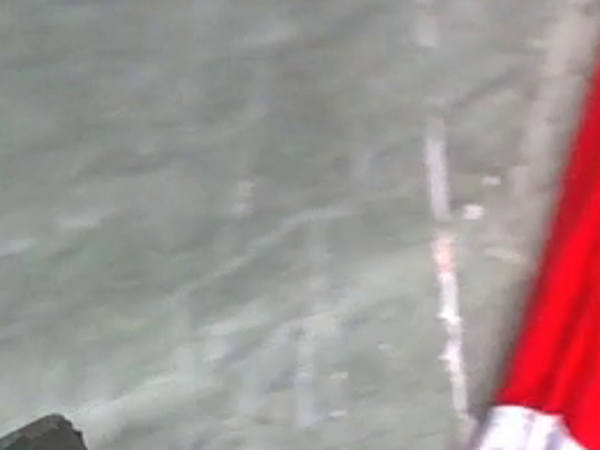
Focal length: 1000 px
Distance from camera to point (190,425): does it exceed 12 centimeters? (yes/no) Yes.
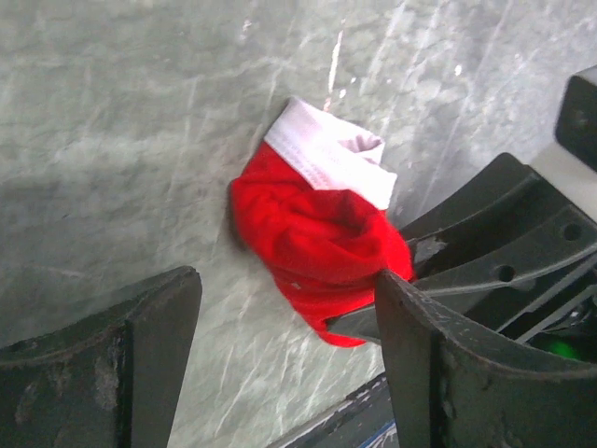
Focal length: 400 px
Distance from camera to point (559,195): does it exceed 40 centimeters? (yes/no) No.
